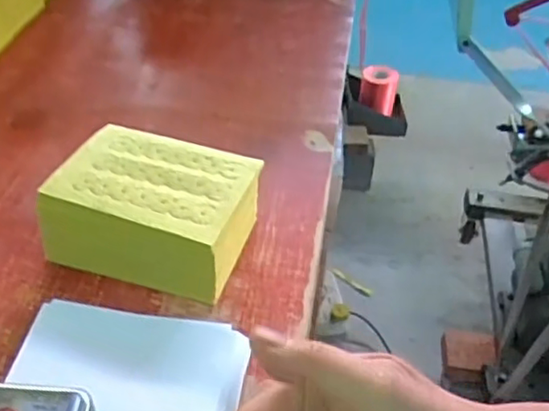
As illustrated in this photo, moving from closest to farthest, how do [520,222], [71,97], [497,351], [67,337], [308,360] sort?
[308,360]
[67,337]
[71,97]
[497,351]
[520,222]

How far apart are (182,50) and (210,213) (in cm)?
44.7

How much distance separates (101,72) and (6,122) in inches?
5.85

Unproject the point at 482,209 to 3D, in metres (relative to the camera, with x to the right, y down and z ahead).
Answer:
(0.572, 0.012, 1.739)

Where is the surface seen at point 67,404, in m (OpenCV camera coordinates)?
(-0.112, 0.108, 0.332)

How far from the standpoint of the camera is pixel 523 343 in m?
1.323

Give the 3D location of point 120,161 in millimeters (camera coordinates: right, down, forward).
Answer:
(-133, -38, 538)

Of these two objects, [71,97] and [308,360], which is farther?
[71,97]

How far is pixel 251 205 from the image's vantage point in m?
0.572

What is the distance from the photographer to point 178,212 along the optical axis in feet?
1.629

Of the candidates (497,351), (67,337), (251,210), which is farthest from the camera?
(497,351)

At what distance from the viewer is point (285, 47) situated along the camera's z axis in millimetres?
858

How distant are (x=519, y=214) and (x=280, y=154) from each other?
47.41 inches

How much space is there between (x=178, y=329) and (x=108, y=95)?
392 millimetres

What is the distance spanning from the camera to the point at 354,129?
1.934m

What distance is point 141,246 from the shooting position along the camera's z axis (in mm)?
499

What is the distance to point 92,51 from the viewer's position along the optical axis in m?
0.848

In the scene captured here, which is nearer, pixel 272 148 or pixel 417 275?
pixel 272 148

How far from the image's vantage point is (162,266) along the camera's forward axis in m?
0.508

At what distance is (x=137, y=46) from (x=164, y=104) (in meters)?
0.187

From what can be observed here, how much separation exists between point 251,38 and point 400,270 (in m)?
1.112

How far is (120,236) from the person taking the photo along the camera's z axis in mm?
501

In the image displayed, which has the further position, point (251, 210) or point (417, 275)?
point (417, 275)
